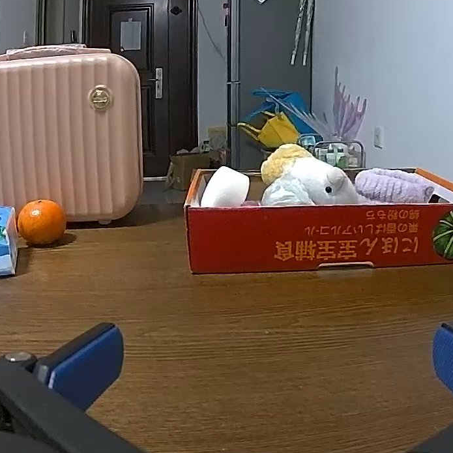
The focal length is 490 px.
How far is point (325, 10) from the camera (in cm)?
286.8
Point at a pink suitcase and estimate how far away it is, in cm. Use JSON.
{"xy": [38, 140], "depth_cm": 60.4}
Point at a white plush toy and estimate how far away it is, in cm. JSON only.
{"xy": [315, 189], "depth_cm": 52.9}
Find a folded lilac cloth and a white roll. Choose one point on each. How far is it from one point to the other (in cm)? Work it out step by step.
Folded lilac cloth: pixel (390, 187), depth ≈ 54.7 cm
White roll: pixel (225, 187), depth ≈ 53.1 cm
Difference in the image plane ≈ 18.5 cm
Depth difference = 54.7 − 53.1 = 1.6 cm
Straight-line distance = √(difference in the image plane² + depth difference²) = √(18.5² + 1.6²) = 18.6 cm
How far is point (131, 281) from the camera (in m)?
0.473
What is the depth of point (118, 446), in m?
0.065
